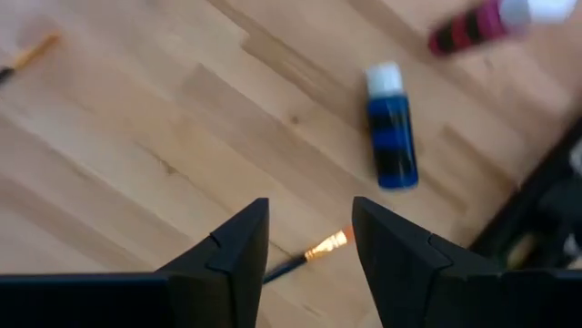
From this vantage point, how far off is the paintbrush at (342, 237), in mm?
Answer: About 278 mm
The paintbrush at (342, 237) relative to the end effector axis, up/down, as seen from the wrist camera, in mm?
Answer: Down by 108 mm
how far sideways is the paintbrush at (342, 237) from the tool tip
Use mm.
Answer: Right by 39 mm
